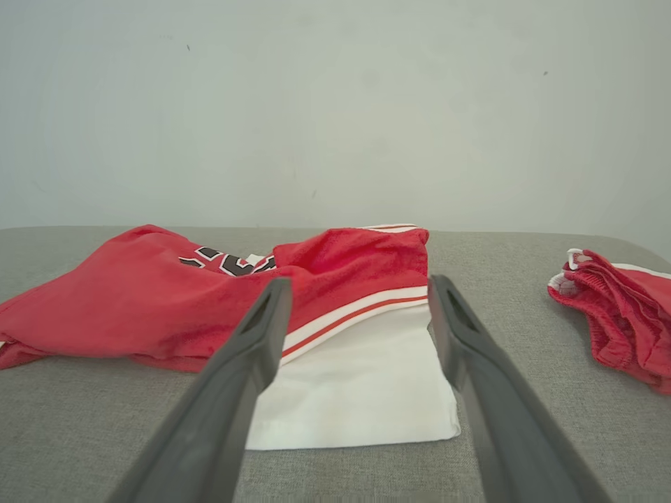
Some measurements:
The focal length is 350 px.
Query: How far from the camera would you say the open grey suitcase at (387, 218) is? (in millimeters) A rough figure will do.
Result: I don't see the open grey suitcase anywhere in the frame.
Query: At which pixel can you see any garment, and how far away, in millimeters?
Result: (134, 307), 234 millimeters
